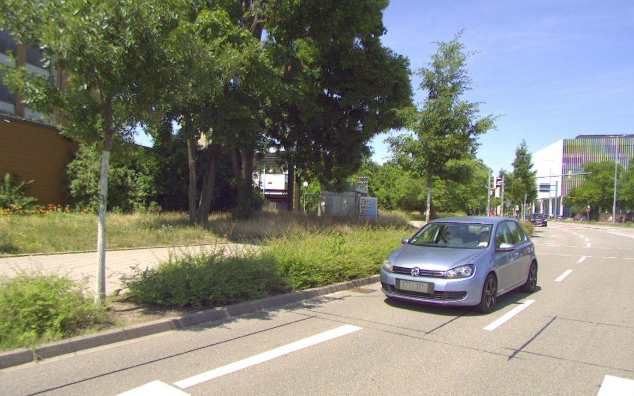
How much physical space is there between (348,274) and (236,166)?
55.4 feet

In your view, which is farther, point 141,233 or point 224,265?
point 141,233

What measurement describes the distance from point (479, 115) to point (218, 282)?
39.7 ft

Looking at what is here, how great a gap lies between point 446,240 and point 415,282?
7.63ft

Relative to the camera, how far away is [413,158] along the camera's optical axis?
15610 mm

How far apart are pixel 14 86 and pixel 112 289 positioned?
340cm

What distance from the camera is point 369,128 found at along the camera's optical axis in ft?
62.1

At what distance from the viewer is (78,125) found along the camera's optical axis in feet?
18.5

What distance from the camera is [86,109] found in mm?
5588

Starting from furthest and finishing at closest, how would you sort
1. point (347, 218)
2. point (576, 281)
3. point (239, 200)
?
point (347, 218) > point (239, 200) > point (576, 281)

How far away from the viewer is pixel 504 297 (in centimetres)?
864

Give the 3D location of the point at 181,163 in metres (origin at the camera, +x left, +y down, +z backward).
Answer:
(8.10, -1.97, -26.78)

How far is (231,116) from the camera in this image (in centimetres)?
1521

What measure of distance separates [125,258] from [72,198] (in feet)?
50.4

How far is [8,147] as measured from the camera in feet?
66.9

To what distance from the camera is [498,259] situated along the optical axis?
25.1 feet

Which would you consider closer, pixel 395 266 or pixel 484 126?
pixel 395 266

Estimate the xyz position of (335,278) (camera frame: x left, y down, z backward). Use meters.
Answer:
(-0.35, 1.54, -9.10)

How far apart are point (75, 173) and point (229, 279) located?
2043cm

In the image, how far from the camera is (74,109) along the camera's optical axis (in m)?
5.61

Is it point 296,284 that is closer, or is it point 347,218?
point 296,284

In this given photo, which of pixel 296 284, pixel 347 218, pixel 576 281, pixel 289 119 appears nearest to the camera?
pixel 296 284

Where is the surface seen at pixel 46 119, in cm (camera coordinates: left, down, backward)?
(342, -97, -549)
